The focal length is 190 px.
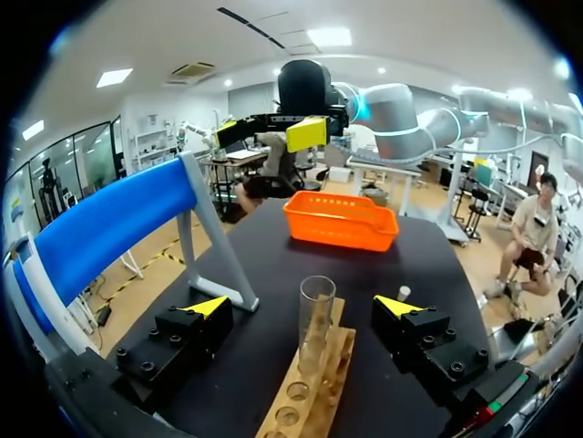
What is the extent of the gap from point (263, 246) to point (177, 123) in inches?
200.32

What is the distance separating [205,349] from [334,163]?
12.583ft

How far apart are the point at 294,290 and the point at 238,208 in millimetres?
2282

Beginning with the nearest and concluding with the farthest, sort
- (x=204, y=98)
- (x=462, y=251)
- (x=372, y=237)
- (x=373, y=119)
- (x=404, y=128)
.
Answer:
(x=404, y=128)
(x=373, y=119)
(x=372, y=237)
(x=462, y=251)
(x=204, y=98)

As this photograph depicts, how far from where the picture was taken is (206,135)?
7.302 feet

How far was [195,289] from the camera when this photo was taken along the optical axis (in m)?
0.35

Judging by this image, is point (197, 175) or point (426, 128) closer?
point (197, 175)

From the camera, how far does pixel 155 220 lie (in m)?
0.17

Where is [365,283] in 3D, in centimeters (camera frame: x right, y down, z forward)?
(13.7, 11.5, 37.8)

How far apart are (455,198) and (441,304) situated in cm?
392.9

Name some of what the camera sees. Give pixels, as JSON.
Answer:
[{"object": "clear test tube", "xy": [316, 320]}]

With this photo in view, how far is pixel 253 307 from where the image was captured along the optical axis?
1.032ft

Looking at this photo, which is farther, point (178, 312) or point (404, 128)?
point (404, 128)

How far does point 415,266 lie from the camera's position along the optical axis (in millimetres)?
411

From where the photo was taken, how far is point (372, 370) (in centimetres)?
21.5

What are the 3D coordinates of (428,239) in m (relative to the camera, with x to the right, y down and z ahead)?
(0.403, 0.036, 0.513)

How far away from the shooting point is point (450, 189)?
1823 millimetres

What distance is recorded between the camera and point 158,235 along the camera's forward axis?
197.1 cm
